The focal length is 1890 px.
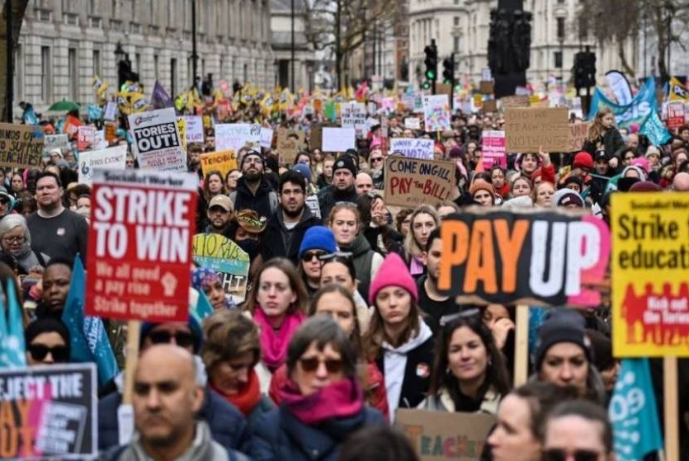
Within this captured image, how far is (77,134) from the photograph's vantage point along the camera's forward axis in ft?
76.0

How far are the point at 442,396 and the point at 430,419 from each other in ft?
1.24

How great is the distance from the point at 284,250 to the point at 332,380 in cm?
556

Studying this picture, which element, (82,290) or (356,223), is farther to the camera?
(356,223)

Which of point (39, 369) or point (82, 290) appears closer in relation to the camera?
point (39, 369)

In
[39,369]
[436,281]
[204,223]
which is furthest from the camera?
[204,223]

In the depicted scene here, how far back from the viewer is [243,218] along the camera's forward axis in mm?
11555

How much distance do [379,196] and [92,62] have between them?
4617 centimetres

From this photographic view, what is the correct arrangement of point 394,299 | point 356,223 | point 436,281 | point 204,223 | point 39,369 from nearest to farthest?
point 39,369, point 394,299, point 436,281, point 356,223, point 204,223

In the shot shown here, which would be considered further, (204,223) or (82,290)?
(204,223)

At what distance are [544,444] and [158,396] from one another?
1081 mm

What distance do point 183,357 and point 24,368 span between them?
515mm

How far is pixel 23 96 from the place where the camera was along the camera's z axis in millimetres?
50490

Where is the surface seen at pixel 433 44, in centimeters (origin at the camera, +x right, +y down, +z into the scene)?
(244, -509, 5186)

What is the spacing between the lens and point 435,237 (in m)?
8.93

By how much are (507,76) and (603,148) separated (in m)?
34.1

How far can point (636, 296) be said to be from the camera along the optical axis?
5.89 meters

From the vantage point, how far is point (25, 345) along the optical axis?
21.0ft

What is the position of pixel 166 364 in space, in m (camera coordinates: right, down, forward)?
(-0.50, 0.38, 5.35)

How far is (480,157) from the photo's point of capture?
21120 mm

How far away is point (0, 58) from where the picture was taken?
28876mm

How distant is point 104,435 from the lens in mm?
6013

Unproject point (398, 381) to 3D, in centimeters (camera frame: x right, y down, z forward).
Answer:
(21, 58, 730)
